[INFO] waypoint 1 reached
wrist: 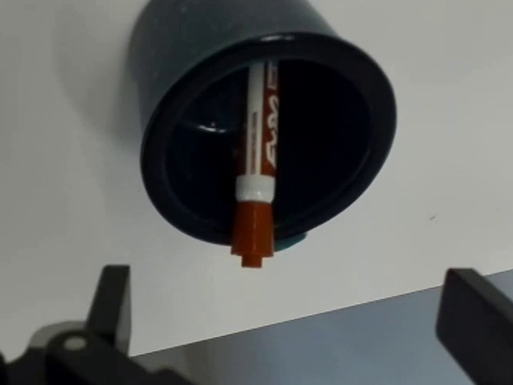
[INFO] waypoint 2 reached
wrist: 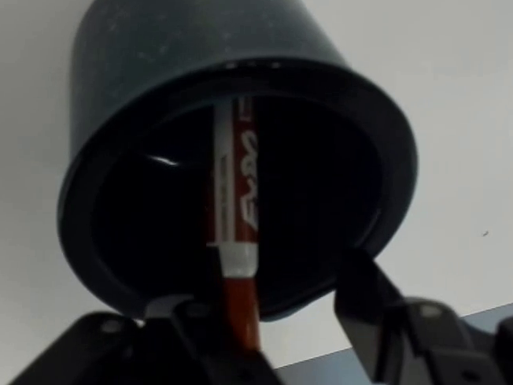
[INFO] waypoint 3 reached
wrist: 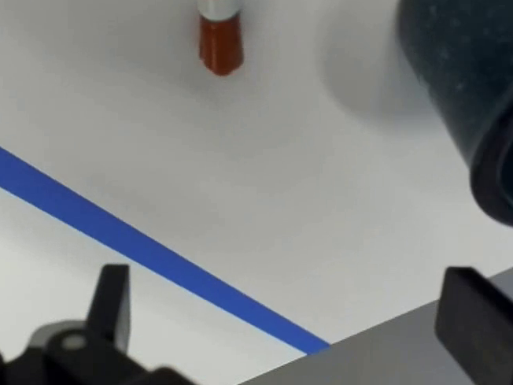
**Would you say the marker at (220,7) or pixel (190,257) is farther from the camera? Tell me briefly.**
The more distant is pixel (190,257).

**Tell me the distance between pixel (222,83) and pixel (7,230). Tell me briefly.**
Roughly 153 millimeters.

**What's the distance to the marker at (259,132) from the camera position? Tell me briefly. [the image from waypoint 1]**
247 millimeters, roughly.

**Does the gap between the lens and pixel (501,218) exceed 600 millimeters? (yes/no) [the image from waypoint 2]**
no

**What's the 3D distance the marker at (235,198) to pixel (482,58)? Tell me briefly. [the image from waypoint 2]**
About 140 millimeters.

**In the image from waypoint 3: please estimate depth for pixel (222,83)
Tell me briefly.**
Its depth is about 264 millimeters.

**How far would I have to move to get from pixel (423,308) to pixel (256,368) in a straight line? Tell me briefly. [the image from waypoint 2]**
I'd say 51 millimeters.

